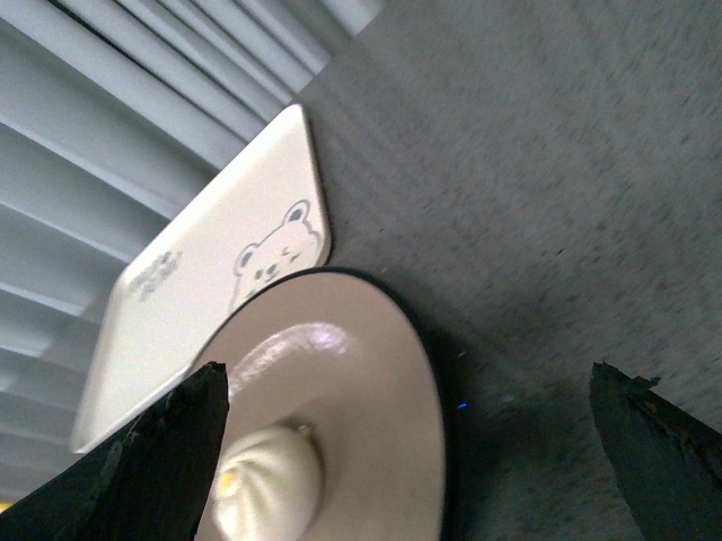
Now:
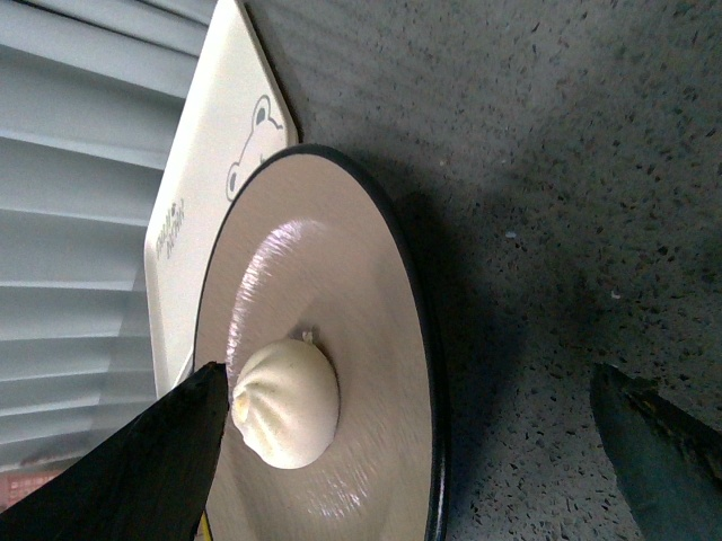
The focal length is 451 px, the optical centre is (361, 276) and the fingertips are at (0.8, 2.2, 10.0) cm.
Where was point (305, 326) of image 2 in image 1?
[300, 419]
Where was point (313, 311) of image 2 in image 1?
[312, 407]
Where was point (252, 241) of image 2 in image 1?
[262, 332]
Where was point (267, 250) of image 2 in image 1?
[278, 343]
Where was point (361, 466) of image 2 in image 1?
out of view
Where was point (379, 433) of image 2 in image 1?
[360, 534]
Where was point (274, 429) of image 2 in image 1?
[258, 512]
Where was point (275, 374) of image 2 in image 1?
[272, 459]
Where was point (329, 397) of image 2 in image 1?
[313, 493]
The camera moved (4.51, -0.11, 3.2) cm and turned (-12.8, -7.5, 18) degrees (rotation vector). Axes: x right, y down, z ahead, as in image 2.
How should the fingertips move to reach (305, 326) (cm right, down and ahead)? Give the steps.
Match in image 1: (300, 419)
Lens distortion: small
With the camera's turn undone = (300, 419) rotated by (12.8, 7.5, -18) degrees = (390, 317)
Disparity in x = 390 - 305 = 85 px
Pixels from centre = 390 - 361 = 29 px
Depth = (focal length * move right - pixels from centre * move ahead) / disparity = (451 * 4.51 - 29 * 3.2) / 85 = (2034.01 - 92.8) / 85 = 1941.21 / 85 = 22.8 cm
Right of the camera = (x - centre x) * depth / focal length = (305 - 361) * 22.8 / 451 = -2.8 cm
Down from the camera = (y - centre y) * depth / focal length = (326 - 276) * 22.8 / 451 = 2.5 cm
From the fingertips = (right, down, depth) - fingertips = (-2.8, 2.5, 22.8) - (0.8, 2.2, 10.0) = (-3.6, 0.3, 12.8) cm
Between the fingers? no
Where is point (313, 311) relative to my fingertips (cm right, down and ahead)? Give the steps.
Match in image 1: (312, 407)
Lens distortion: small
With the camera's turn undone = (312, 407) rotated by (12.8, 7.5, -18) degrees = (397, 303)
Disparity in x = 397 - 313 = 84 px
Pixels from centre = 397 - 361 = 36 px
Depth = (focal length * move right - pixels from centre * move ahead) / disparity = (451 * 4.51 - 36 * 3.2) / 84 = (2034.01 - 115.2) / 84 = 1918.81 / 84 = 22.8 cm
Right of the camera = (x - centre x) * depth / focal length = (313 - 361) * 22.8 / 451 = -2.4 cm
Down from the camera = (y - centre y) * depth / focal length = (311 - 276) * 22.8 / 451 = 1.8 cm
From the fingertips = (right, down, depth) - fingertips = (-2.4, 1.8, 22.8) - (0.8, 2.2, 10.0) = (-3.2, -0.4, 12.8) cm
Between the fingers? no
